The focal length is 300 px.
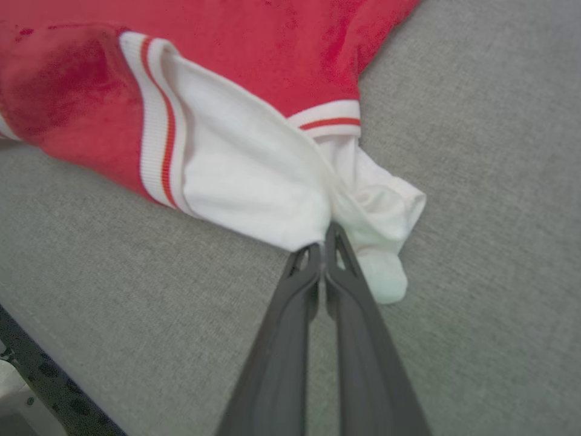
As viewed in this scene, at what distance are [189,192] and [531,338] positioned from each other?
0.476 ft

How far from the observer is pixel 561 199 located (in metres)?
0.122

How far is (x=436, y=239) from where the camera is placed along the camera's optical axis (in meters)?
0.119

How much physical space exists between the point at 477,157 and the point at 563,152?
0.153 feet

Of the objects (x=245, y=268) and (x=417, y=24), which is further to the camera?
(x=417, y=24)

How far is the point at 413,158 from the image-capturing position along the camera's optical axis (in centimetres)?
13.2

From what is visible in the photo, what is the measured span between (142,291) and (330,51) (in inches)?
5.58

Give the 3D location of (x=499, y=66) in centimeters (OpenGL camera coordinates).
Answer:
(11.5, 8.4, -14.8)

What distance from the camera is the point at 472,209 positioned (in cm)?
12.2

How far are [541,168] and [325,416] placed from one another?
14.6 centimetres

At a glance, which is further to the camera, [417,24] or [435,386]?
[417,24]

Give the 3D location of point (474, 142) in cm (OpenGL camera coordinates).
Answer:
(8.8, 3.6, -13.3)

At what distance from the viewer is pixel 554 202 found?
0.122 meters

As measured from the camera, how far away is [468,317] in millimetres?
109

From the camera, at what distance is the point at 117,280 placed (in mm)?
133

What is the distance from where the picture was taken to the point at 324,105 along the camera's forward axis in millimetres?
130

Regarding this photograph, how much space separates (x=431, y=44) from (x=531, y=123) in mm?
68

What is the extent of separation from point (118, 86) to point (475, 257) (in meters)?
0.176

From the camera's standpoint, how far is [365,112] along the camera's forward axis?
14.1 cm

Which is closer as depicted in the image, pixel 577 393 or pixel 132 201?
pixel 577 393

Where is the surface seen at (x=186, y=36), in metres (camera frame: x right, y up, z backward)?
(-0.056, 0.098, -0.161)
